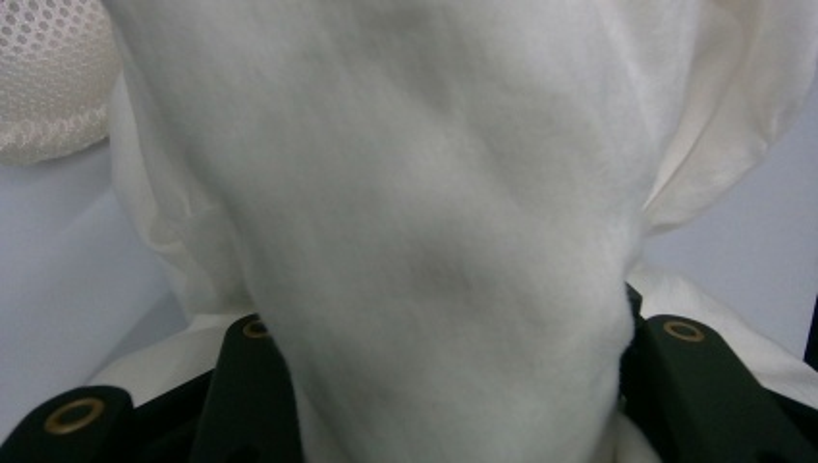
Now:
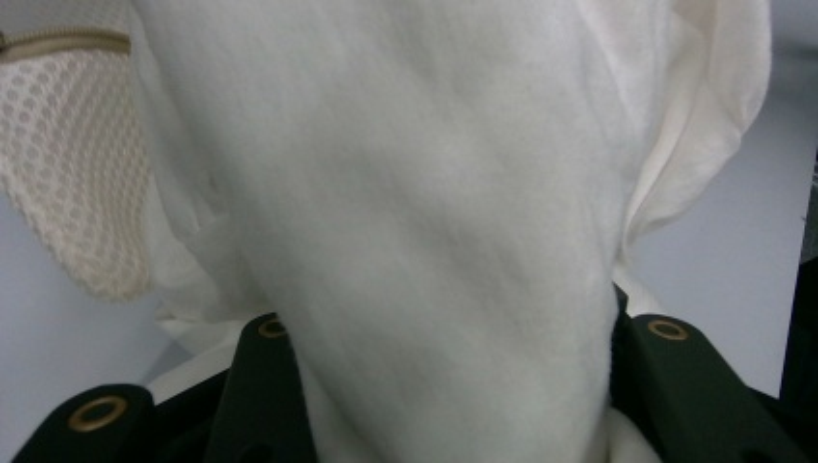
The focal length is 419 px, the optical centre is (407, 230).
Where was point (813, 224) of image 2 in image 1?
out of view
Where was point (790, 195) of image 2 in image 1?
out of view
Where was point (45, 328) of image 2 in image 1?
out of view
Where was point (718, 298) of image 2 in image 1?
[747, 203]
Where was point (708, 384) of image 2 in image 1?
on the gripper
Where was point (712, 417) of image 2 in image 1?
on the gripper
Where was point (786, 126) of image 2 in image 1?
out of view
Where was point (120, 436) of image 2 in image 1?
on the gripper
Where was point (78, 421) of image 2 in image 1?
on the gripper
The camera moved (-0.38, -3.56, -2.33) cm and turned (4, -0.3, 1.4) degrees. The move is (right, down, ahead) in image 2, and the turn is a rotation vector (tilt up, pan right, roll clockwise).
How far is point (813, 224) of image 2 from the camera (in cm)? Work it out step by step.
In image 1: out of view, so can't triangulate
Estimated depth ~ 22.6 cm
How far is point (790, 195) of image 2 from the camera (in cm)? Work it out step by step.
In image 1: out of view, so can't triangulate
Estimated depth ~ 23.0 cm
